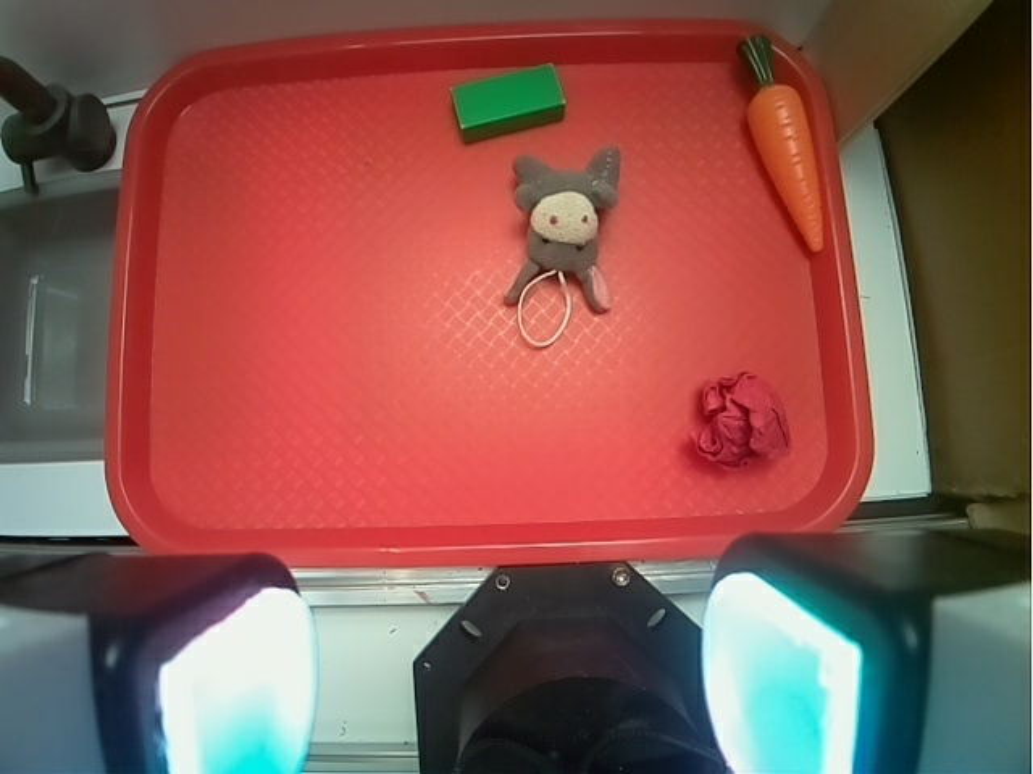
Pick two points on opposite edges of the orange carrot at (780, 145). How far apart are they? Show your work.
True span: about 2.8 cm
Opposite edges: (758, 151), (811, 137)
Span in pixels = sqrt((811 - 758)^2 + (151 - 137)^2) = 55 px
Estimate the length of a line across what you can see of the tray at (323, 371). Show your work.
True span: about 40.5 cm
Opposite edges: (111, 307), (853, 282)
Span in pixels = sqrt((853 - 111)^2 + (307 - 282)^2) = 742 px
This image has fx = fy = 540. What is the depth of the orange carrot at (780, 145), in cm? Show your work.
Depth = focal length * true span / span in pixels = 540 * 2.8 / 55 = 27.5 cm
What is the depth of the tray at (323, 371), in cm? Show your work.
Depth = focal length * true span / span in pixels = 540 * 40.5 / 742 = 29.5 cm
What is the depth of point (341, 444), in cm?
28.9
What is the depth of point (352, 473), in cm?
28.7
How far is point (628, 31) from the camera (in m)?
0.29
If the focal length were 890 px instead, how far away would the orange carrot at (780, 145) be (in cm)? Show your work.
Depth = focal length * true span / span in pixels = 890 * 2.8 / 55 = 45.3 cm
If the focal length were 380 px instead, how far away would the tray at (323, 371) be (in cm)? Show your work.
Depth = focal length * true span / span in pixels = 380 * 40.5 / 742 = 20.7 cm
